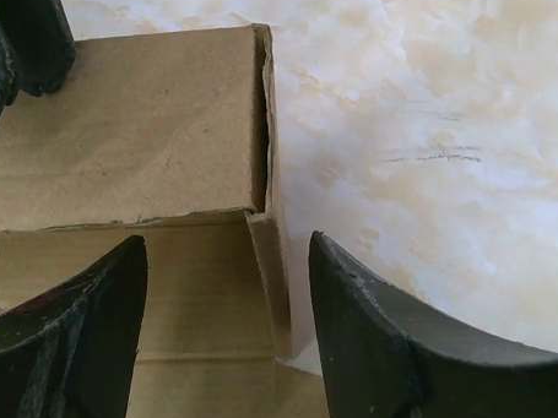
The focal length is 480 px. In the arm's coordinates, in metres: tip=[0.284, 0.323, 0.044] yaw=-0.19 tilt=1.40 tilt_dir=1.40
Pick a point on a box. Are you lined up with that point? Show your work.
Box: at (152, 146)
Spot straight below the gripper: (229, 246)
Gap right in the image ≈ -0.007 m
Gap up in the image ≈ -0.004 m
Image right, in the arm's axes = (cos(yaw), sin(yaw)) = (cos(-0.19), sin(-0.19)) = (0.982, -0.189)
Image up, in the arm's axes = (-sin(yaw), cos(yaw)) = (0.189, 0.982)
Move = gap right × image right + gap up × image up = -0.007 × (0.982, -0.189) + (-0.004) × (0.189, 0.982) = (-0.008, -0.003) m
Target = tip + move = (0.284, 0.323) + (-0.008, -0.003) = (0.276, 0.320) m
Length of the move = √((-0.008)² + (-0.003)²) = 0.009 m
Lined up (within 0.02 m)? 0.009 < 0.02, so yes
